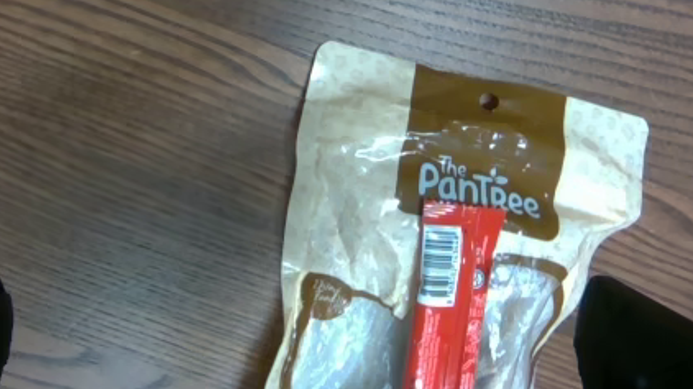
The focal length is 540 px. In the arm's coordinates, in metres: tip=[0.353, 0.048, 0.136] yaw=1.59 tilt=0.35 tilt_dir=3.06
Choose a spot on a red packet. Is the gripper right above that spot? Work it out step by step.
Red packet: pixel (460, 225)
Spot straight below the gripper: (271, 157)
Error right in the picture ≈ 0.076 m
Error up in the picture ≈ -0.021 m
Picture right, in the arm's axes = (cos(yaw), sin(yaw)) = (cos(1.59), sin(1.59)) = (-0.019, 1.000)
Picture up, in the arm's axes = (-sin(yaw), cos(yaw)) = (-1.000, -0.019)
Move = error right × picture right + error up × picture up = 0.076 × (-0.019, 1.000) + (-0.021) × (-1.000, -0.019) = (0.020, 0.076) m
Goal = tip + move = (0.353, 0.048) + (0.020, 0.076) = (0.373, 0.124) m
Distance to move = √(0.020² + 0.076²) = 0.079 m
Lined up (within 0.02 m)? 0.079 ≥ 0.02, so no
